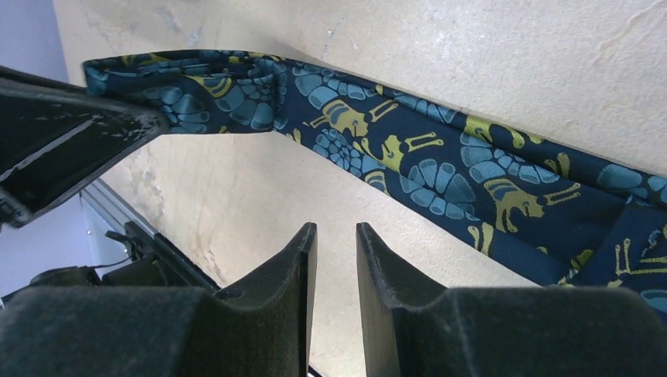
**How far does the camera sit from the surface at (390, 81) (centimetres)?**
18.3 centimetres.

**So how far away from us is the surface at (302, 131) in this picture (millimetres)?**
222 millimetres.

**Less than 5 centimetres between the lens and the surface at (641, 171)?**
Nope.

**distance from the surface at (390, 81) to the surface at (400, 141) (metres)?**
0.034 metres.

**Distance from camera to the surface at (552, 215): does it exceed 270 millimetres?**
Nope.

